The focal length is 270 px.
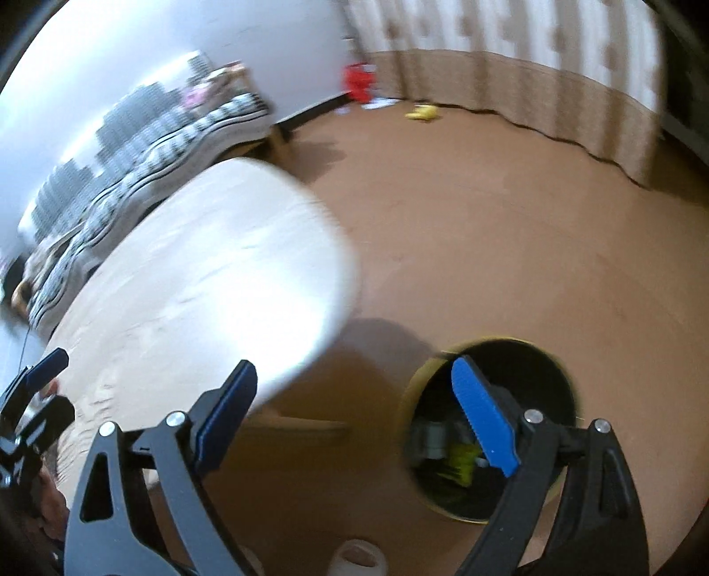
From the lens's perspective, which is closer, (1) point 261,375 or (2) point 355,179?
(1) point 261,375

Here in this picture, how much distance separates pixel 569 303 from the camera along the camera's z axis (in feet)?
1.802

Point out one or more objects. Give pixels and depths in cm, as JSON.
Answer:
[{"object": "bin", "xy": [545, 368], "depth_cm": 29.2}, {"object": "bench", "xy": [200, 275], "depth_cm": 25.0}, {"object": "sofa", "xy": [146, 164], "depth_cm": 80.1}, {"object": "floor", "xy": [510, 248], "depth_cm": 69.5}]

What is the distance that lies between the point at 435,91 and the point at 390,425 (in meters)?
1.859

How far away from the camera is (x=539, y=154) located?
930 millimetres

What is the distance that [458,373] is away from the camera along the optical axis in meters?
0.109

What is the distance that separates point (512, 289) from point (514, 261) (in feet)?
0.323

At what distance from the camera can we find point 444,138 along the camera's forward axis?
1.156 metres

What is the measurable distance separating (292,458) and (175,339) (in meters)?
0.469

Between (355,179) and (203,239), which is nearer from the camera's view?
(203,239)

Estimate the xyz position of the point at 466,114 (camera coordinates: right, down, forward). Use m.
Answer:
(0.678, -1.069, 1.300)

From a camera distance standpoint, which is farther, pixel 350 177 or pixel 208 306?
pixel 350 177

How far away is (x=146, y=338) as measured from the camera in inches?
8.69

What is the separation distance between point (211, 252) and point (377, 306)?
19.45 inches

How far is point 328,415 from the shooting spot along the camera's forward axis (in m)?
0.570

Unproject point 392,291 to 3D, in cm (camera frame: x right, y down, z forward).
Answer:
(10.0, 0.4, 71.7)

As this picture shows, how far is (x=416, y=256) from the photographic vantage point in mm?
766

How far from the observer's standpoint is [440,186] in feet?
3.046
